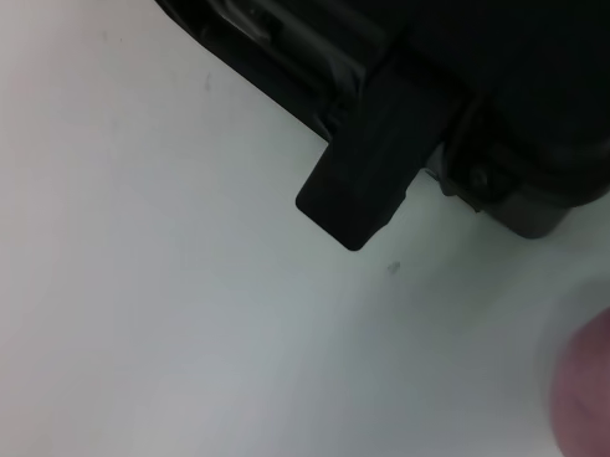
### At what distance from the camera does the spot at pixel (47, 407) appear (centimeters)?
33.2 cm from the camera.

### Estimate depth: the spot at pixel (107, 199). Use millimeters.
346 mm, roughly.

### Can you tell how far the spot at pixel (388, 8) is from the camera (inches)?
The spot at pixel (388, 8) sits about 8.2 in away.

